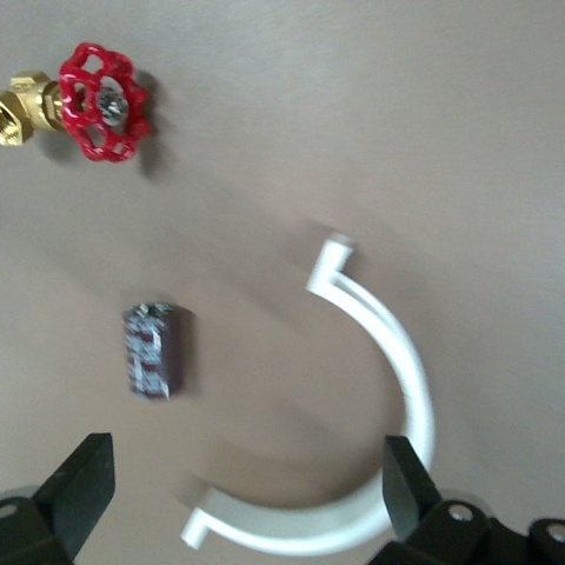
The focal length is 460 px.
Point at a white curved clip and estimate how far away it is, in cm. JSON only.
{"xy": [398, 365], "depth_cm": 20.8}
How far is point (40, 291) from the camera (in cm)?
26.9
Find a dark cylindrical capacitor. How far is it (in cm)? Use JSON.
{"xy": [152, 351], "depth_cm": 23.2}
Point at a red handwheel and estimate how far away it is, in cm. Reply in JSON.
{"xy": [74, 107], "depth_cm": 18.6}
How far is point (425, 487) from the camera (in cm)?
11.7
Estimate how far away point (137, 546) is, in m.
0.305
